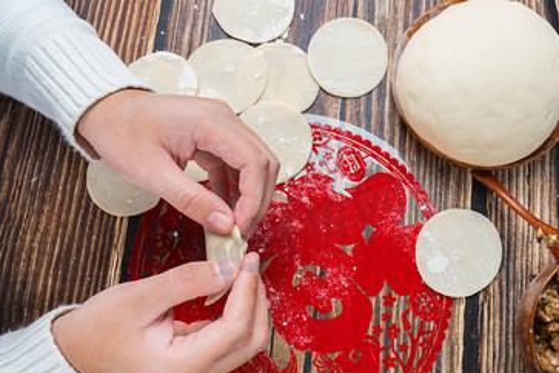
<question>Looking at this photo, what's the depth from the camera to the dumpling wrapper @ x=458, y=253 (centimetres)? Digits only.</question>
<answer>64.5</answer>
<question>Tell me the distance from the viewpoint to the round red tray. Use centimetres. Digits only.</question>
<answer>64.5</answer>
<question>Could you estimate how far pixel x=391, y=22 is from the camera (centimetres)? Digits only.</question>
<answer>67.6</answer>
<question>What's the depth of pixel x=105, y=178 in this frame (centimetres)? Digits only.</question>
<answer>64.1</answer>
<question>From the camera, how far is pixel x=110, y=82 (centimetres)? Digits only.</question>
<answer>55.5</answer>
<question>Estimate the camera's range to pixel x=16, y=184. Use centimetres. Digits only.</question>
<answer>64.9</answer>
